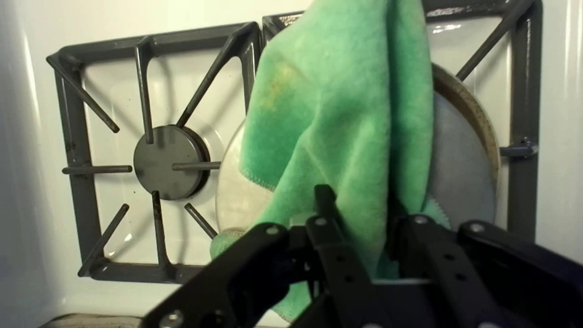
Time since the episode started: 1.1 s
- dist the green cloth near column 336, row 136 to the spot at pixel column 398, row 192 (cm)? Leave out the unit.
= 3.6
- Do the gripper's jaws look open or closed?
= The gripper looks closed or nearly closed.
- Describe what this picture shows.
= A black gripper is at a green cloth draped over a round, pale item on a white gas stove with dark grates.
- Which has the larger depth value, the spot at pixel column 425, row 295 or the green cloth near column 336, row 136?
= green cloth near column 336, row 136
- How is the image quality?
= Slightly soft and grainy, adequately lit
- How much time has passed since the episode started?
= 1.1 seconds have passed since the episode started.
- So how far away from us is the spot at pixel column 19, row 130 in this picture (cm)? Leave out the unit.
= 38.8
